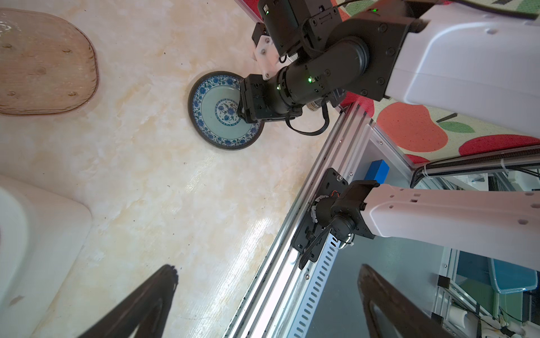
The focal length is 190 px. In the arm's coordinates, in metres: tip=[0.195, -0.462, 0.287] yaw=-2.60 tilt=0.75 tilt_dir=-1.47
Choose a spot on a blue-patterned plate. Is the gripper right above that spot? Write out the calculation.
Blue-patterned plate: at (214, 95)
Spot straight below the gripper: (208, 225)
Offset right in the image: about -0.002 m
Offset up in the image: about 0.230 m
Image right, in the arm's axes = (cos(yaw), sin(yaw)) = (cos(-2.60), sin(-2.60)) = (-0.857, -0.516)
Image up, in the arm's axes = (-sin(yaw), cos(yaw)) = (0.516, -0.857)
Move = offset right * image right + offset up * image up = -0.002 * (-0.857, -0.516) + 0.230 * (0.516, -0.857) = (0.120, -0.196) m
Goal = tip + move = (0.195, -0.462) + (0.120, -0.196) = (0.315, -0.658) m
Distance to move = sqrt(0.120^2 + (-0.196)^2) = 0.230 m
Lined up (within 0.02 m)? 0.230 >= 0.02, so no
